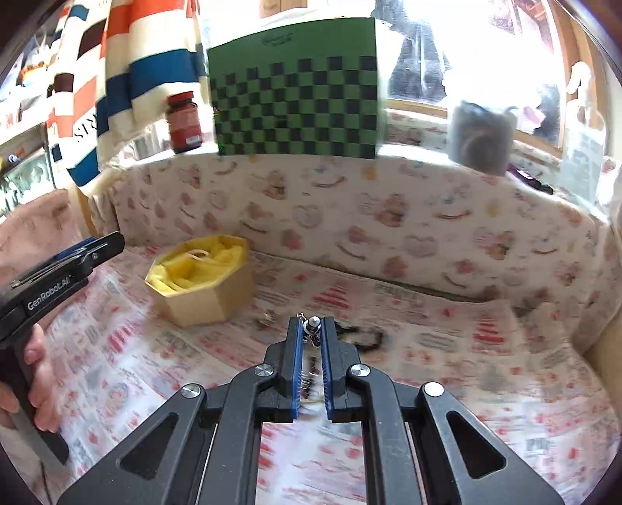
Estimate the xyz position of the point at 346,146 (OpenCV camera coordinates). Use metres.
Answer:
(0.031, -0.102, 0.190)

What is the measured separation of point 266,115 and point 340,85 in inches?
3.02

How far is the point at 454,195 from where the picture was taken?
0.197 m

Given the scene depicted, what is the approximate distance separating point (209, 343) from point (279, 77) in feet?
0.833

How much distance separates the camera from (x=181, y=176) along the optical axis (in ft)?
1.013

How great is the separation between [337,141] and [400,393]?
0.638ft

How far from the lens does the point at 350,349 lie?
3.59 inches

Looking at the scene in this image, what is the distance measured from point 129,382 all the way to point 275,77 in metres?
0.307

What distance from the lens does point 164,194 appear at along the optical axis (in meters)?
0.344

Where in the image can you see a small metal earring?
(312, 323)

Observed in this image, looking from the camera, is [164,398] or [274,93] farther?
[274,93]

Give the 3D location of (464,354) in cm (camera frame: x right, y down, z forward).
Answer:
(14.7, 8.8, 18.1)

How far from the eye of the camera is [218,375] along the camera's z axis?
0.174 m

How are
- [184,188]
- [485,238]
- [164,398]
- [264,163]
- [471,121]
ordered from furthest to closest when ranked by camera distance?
[184,188] > [264,163] > [485,238] > [471,121] > [164,398]

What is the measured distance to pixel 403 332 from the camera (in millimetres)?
210

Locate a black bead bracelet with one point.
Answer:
(366, 336)

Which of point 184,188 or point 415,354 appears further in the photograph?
point 184,188

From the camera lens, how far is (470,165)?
0.192 metres

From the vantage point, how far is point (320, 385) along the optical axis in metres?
0.172
